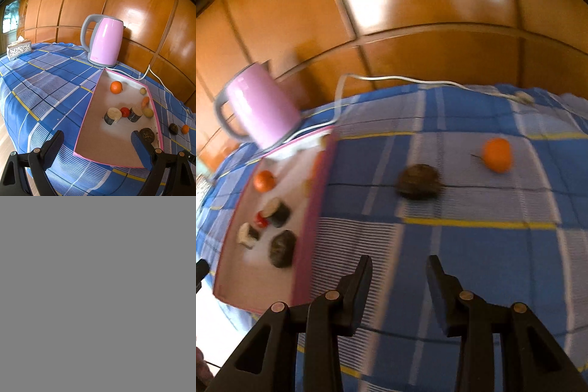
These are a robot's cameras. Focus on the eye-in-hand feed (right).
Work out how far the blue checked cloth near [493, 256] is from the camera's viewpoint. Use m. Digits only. 0.137
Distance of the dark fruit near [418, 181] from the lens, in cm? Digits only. 18.3
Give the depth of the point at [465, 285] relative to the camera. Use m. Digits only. 0.129
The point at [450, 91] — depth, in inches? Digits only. 12.1
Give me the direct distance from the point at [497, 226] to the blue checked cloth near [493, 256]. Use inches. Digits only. 1.2
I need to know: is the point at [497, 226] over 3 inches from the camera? yes
